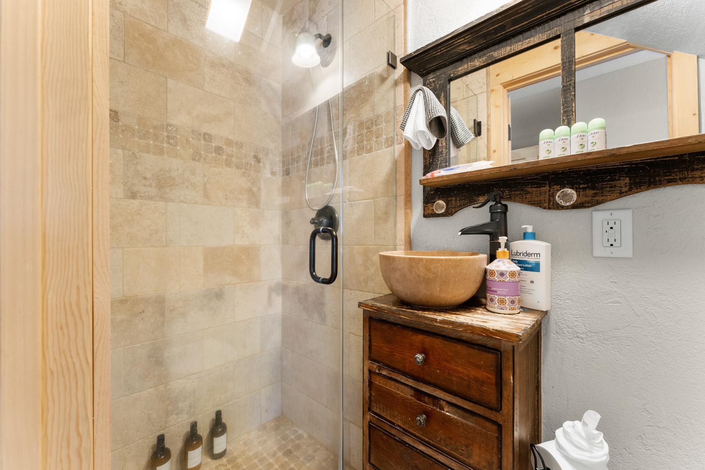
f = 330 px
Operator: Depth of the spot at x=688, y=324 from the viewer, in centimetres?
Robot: 72.6 cm or so.
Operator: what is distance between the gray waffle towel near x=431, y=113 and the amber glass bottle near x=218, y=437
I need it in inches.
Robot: Around 50.5 in, point to point.
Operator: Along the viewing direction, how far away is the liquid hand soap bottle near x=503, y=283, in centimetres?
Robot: 80.8 cm, roughly.
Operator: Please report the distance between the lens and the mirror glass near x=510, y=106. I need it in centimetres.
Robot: It's 95.9 cm away.
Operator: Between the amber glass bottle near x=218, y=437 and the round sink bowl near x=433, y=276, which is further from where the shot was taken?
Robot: The amber glass bottle is more distant.
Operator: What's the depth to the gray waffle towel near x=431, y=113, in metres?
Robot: Around 1.033 m.
